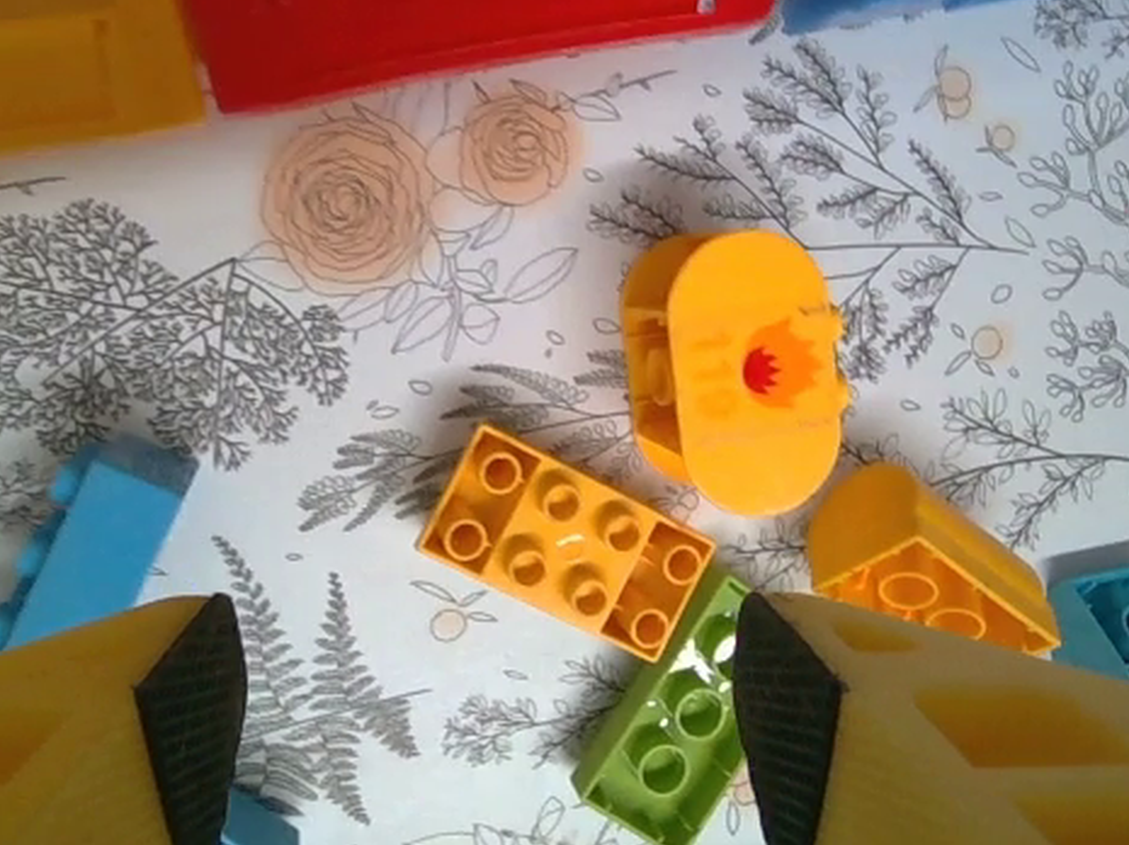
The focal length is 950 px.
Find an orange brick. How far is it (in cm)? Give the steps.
Pixel: (564, 540)
Endpoints: (446, 483), (688, 604)
Size in pixels = √((688 − 446)² + (604 − 483)²) = 271 px
True size ≈ 6.3 cm
Depth = focal length × true size / size in pixels = 950 × 6.3 / 271 = 22.1 cm
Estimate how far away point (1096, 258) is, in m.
0.26
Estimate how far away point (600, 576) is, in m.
0.21
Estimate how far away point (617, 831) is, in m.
0.24
